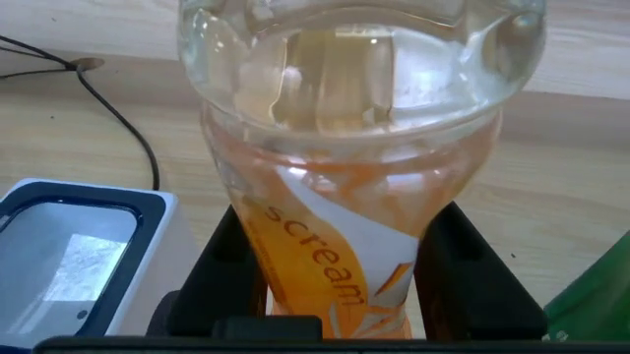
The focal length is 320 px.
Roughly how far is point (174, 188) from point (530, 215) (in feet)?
1.034

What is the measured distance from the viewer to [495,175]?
321 mm

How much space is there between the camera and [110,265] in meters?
0.149

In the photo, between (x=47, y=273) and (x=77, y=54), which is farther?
(x=77, y=54)

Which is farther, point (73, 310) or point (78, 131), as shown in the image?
point (78, 131)

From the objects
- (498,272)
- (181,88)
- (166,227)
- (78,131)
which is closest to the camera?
(498,272)

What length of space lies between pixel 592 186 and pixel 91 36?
0.665 meters

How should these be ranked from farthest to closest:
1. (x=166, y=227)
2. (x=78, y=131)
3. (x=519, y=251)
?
(x=78, y=131), (x=519, y=251), (x=166, y=227)

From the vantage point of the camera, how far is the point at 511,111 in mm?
412

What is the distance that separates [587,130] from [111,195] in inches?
19.60

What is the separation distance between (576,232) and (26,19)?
2.366 ft

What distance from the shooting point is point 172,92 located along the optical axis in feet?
1.344

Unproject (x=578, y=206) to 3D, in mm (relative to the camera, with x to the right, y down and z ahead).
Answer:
(242, 27, 297)

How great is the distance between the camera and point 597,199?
306 mm

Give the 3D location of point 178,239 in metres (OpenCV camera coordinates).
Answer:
(-0.076, 0.035, 0.178)

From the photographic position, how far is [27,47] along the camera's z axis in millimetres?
471

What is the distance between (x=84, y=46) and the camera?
48.6cm

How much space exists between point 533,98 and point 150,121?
490 mm

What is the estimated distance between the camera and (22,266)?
0.149 meters

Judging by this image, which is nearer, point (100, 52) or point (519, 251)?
point (519, 251)

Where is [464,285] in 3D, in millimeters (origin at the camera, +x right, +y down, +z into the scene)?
(33, 24, 73)

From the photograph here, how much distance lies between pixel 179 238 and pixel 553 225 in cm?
29.9

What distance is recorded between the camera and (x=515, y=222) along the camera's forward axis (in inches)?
10.92
